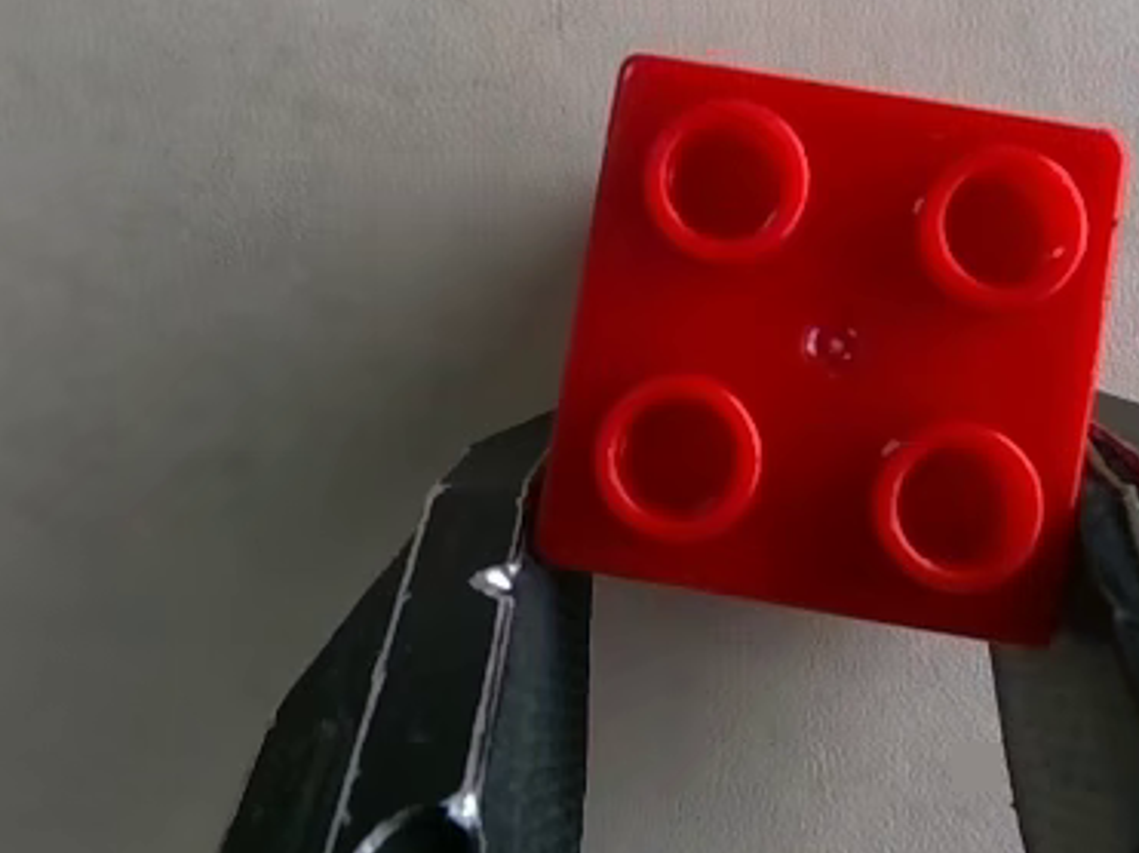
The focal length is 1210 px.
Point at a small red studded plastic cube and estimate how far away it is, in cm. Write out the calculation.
Location: (824, 400)
Opposite edges: (577, 306), (1092, 392)
Size in the image = sqrt((1092 - 577)^2 + (392 - 306)^2) = 522 px
Actual size ≈ 3.2 cm
Distance = focal length * actual size / size in the image = 1210 * 3.2 / 522 = 7.4 cm
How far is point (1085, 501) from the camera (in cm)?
7.6
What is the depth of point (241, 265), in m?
0.110
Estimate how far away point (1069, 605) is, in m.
0.074
